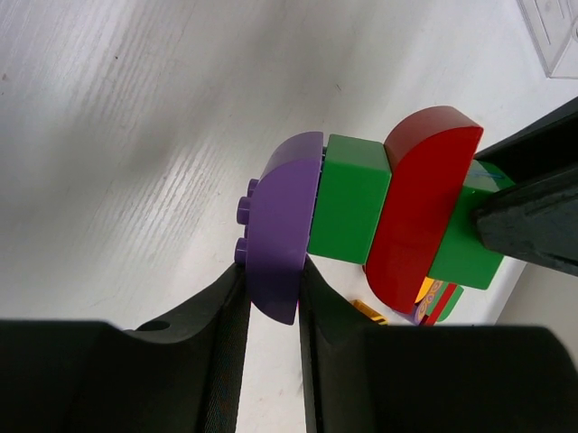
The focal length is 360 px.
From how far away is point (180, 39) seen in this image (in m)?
0.187

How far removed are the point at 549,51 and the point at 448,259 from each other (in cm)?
44.3

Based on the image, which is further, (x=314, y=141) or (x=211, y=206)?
(x=211, y=206)

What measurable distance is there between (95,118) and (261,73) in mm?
99

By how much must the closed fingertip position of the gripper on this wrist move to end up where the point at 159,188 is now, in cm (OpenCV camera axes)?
(-6.9, -3.6, 5.6)

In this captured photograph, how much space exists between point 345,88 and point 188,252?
0.161 metres

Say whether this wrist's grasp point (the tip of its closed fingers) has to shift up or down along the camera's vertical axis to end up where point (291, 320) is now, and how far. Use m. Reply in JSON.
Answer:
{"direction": "down", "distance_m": 0.020}

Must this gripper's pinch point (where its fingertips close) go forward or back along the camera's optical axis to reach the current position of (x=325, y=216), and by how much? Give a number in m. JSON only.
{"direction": "back", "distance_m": 0.043}

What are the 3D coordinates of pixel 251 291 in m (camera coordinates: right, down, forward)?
(-0.013, 0.025, 0.124)

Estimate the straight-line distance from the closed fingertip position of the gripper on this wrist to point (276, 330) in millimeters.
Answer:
164

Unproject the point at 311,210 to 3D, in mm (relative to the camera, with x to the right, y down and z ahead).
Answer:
(7, -3, 107)

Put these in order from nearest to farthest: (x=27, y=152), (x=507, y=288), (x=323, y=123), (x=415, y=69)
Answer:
1. (x=27, y=152)
2. (x=323, y=123)
3. (x=415, y=69)
4. (x=507, y=288)

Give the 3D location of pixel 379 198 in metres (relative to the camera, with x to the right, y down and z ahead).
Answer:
(0.026, -0.007, 0.101)

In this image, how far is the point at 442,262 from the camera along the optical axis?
0.106m

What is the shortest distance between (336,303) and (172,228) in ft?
0.498

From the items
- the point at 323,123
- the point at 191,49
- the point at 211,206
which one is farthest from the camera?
the point at 323,123

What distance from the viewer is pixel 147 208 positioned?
205 millimetres

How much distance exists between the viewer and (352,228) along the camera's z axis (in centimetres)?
10.6

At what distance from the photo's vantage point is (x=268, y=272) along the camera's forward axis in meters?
0.119

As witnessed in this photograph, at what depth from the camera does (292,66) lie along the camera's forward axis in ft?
0.750

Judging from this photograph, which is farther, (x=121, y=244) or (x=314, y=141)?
(x=121, y=244)

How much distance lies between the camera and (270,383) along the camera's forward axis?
312 mm

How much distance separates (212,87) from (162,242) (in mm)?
97

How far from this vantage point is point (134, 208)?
201 millimetres

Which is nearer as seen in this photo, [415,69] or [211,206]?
[211,206]

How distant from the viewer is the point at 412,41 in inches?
11.05

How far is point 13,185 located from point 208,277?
4.76 inches
